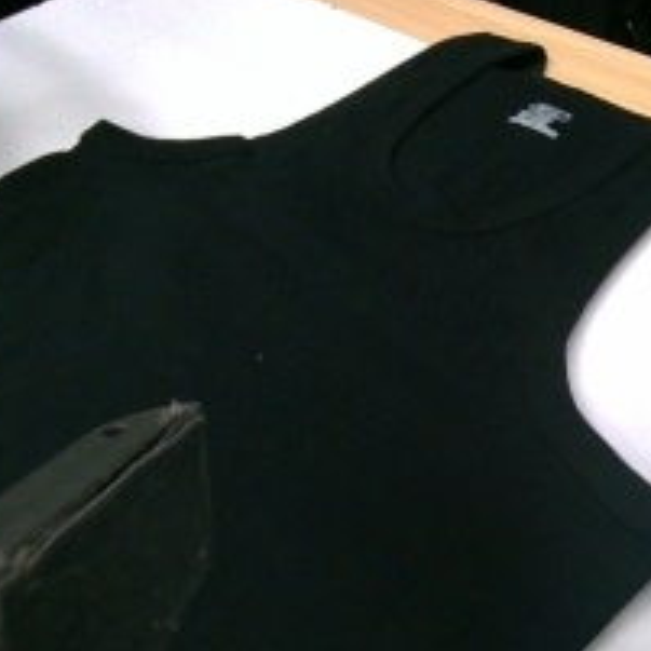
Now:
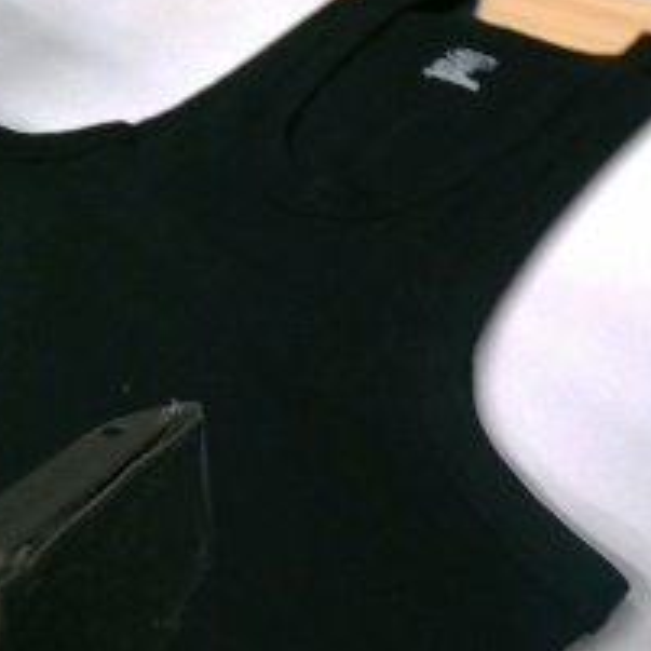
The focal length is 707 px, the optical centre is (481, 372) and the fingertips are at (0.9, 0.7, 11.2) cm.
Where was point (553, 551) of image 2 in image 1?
[639, 501]
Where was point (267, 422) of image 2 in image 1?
[388, 392]
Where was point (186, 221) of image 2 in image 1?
[304, 224]
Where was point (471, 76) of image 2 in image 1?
[550, 125]
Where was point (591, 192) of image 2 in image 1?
out of view
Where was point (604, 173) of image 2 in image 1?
out of view
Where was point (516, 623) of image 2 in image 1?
[611, 556]
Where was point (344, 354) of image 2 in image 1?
[454, 342]
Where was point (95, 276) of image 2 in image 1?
[224, 264]
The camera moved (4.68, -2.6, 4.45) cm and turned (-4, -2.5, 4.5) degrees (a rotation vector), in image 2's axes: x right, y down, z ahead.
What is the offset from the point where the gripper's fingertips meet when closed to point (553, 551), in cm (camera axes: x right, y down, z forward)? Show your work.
Match in image 1: (639, 501)
Lens distortion: small
With the camera's turn undone = (639, 501) rotated by (4, 2.5, -4.5) degrees = (678, 438)
Parallax in x = 678 - 553 = 125 px
Pixels from centre = 678 - 481 = 197 px
Depth = (focal length × move right - pixels from centre × move ahead) / parallax = (707 × 4.68 - 197 × 4.45) / 125 = (3308.76 - 876.65) / 125 = 2432.11 / 125 = 19.5 cm
Right of the camera = (x - centre x) × depth / focal length = (553 - 481) × 19.5 / 707 = 2.0 cm
Down from the camera = (y - centre y) × depth / focal length = (551 - 372) × 19.5 / 707 = 4.9 cm
Offset = (right, down, depth) - fingertips = (2.0, 4.9, 19.5) - (0.9, 0.7, 11.2) = (1.1, 4.2, 8.3) cm
Between the fingers? no
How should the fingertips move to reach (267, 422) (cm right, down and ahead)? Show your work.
Match in image 1: (388, 392)
Lens distortion: small
With the camera's turn undone = (388, 392) rotated by (4, 2.5, -4.5) degrees = (419, 349)
Parallax in x = 419 - 267 = 152 px
Pixels from centre = 419 - 481 = -62 px
Depth = (focal length × move right - pixels from centre × move ahead) / parallax = (707 × 4.68 - (-62) × 4.45) / 152 = (3308.76 - (-275.9)) / 152 = 3584.66 / 152 = 23.6 cm
Right of the camera = (x - centre x) × depth / focal length = (267 - 481) × 23.6 / 707 = -7.1 cm
Down from the camera = (y - centre y) × depth / focal length = (422 - 372) × 23.6 / 707 = 1.7 cm
Offset = (right, down, depth) - fingertips = (-7.1, 1.7, 23.6) - (0.9, 0.7, 11.2) = (-8.0, 1.0, 12.4) cm
Between the fingers? no
